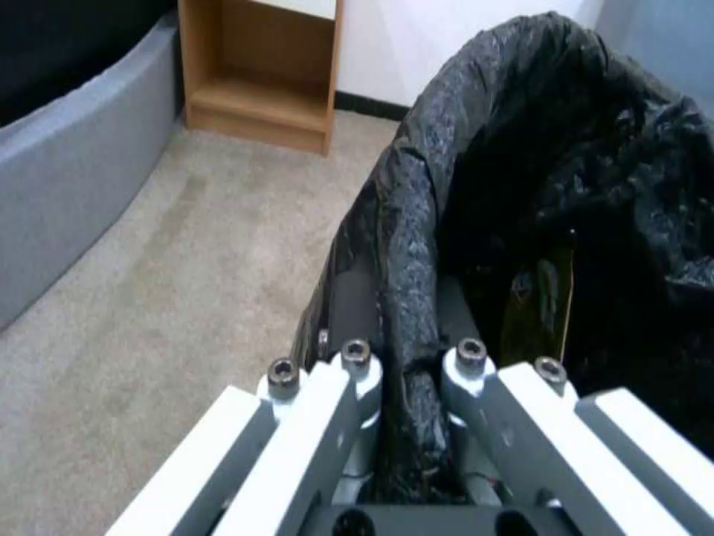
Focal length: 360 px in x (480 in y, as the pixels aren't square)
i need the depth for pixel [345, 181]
about 98.6 centimetres
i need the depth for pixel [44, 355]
about 50.8 centimetres
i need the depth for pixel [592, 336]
about 21.3 centimetres
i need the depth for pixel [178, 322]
about 58.8 centimetres
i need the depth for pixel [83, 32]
about 64.3 centimetres
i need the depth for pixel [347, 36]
about 121.3 centimetres
